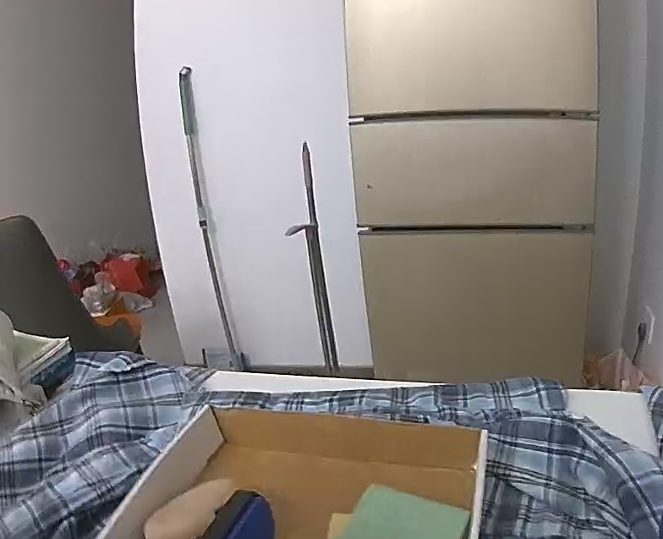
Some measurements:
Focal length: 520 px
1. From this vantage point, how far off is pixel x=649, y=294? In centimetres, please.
128.6cm.
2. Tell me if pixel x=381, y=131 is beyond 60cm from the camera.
Yes.
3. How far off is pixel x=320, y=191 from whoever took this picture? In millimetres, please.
1689mm.
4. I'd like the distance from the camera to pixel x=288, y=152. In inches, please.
66.0in.
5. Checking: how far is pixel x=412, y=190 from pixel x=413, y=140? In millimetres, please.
110mm.
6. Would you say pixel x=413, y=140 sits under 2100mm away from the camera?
Yes.
